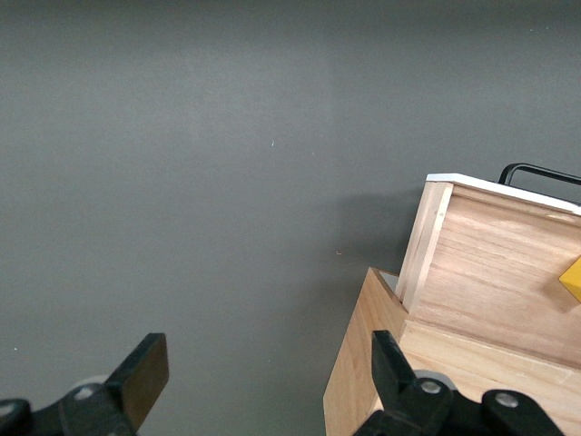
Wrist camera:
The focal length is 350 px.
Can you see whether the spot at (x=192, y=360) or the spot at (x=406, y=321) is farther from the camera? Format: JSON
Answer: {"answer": "spot at (x=192, y=360)"}
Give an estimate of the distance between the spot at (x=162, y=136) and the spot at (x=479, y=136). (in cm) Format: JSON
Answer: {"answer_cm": 50.0}
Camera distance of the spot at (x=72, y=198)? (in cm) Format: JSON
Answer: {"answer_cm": 57.8}
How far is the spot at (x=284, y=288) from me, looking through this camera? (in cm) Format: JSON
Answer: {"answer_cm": 59.8}
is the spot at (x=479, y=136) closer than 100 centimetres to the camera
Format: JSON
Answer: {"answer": true}
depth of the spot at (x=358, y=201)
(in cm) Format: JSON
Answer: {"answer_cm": 56.9}
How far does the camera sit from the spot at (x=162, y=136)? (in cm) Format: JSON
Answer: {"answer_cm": 55.7}
